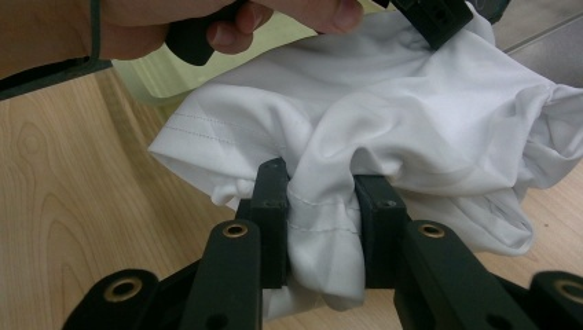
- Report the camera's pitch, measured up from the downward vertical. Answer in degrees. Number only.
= 37
